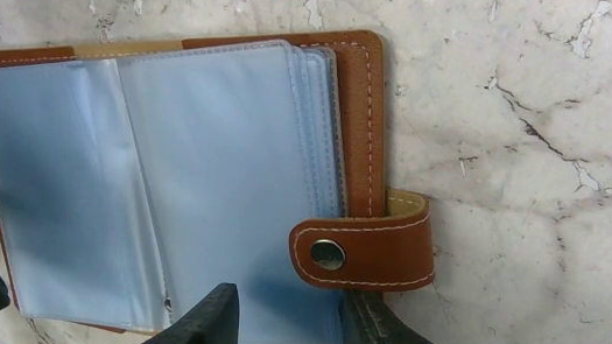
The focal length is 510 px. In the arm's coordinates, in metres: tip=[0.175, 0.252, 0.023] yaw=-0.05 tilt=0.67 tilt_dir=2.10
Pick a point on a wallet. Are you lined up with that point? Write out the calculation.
Wallet: pixel (182, 152)
Spot straight below the gripper: (297, 287)
Offset right in the picture ~ -0.037 m
Offset up in the picture ~ 0.039 m
Picture right, in the arm's axes = (cos(yaw), sin(yaw)) = (cos(-0.05), sin(-0.05)) = (0.999, -0.050)
Picture up, in the arm's axes = (-sin(yaw), cos(yaw)) = (0.050, 0.999)
Move = offset right * picture right + offset up * picture up = -0.037 * (0.999, -0.050) + 0.039 * (0.050, 0.999) = (-0.035, 0.041) m
New position = tip + move = (0.175, 0.252) + (-0.035, 0.041) = (0.140, 0.293) m
Length of the move = sqrt((-0.035)**2 + 0.041**2) = 0.054 m
Lined up (within 0.02 m)? 0.054 >= 0.02, so no
